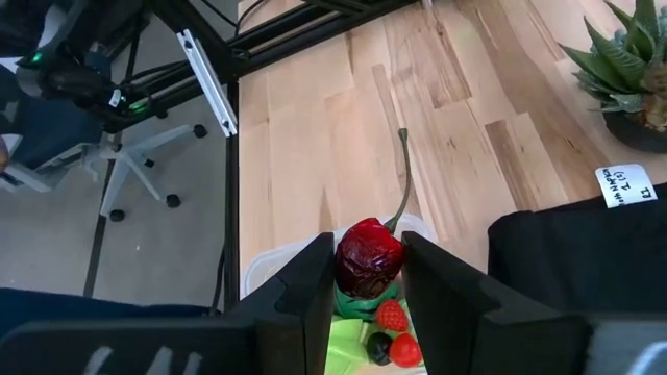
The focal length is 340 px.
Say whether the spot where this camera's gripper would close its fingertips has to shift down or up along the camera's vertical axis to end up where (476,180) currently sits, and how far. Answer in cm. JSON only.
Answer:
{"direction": "up", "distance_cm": 2.6}

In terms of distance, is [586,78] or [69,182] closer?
[586,78]

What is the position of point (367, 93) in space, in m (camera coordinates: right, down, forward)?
(0.035, -0.123, 0.438)

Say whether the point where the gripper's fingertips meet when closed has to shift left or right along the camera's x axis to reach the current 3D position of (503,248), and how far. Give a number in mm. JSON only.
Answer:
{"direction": "right", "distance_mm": 129}

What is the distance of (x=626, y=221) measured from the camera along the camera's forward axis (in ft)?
0.905

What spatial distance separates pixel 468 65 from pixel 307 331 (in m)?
0.408

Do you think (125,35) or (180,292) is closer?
(180,292)

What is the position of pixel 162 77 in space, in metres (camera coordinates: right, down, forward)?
(-0.315, -0.195, 0.594)

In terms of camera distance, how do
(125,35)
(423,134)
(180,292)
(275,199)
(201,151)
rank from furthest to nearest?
(125,35), (201,151), (180,292), (275,199), (423,134)

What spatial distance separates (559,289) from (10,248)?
9.304 feet

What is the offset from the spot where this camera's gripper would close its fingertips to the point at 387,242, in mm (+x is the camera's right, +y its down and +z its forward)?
(3, -3, -10)

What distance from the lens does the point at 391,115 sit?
1.352 ft

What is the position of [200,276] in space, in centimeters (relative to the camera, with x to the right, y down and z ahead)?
(-60.0, 38.2, 145.0)

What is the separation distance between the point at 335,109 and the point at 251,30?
22.4 cm

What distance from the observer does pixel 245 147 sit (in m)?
0.482

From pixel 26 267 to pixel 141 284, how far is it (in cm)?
95.8

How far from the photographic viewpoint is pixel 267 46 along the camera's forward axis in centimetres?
52.4

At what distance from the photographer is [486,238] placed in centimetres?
32.0

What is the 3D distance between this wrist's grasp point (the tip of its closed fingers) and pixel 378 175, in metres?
0.282

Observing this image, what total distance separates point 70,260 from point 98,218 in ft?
0.859

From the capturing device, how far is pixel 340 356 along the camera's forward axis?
0.858ft

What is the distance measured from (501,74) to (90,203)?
7.365 ft

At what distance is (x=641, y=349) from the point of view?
0.118 ft

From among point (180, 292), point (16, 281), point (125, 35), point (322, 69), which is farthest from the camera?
point (125, 35)

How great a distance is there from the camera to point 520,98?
0.359 metres

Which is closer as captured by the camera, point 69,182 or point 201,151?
point 201,151

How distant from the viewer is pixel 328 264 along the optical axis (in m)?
0.086
